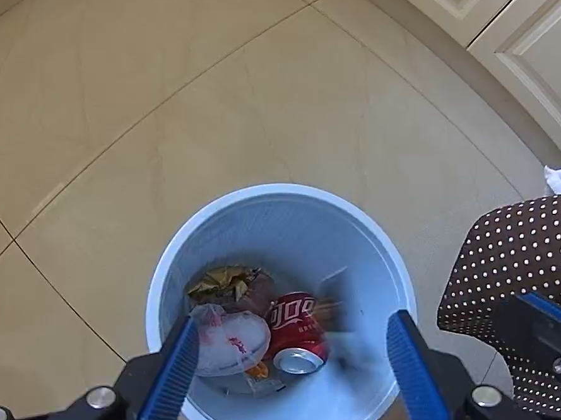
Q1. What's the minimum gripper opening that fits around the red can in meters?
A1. 0.071

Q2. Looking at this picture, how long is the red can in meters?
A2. 0.110

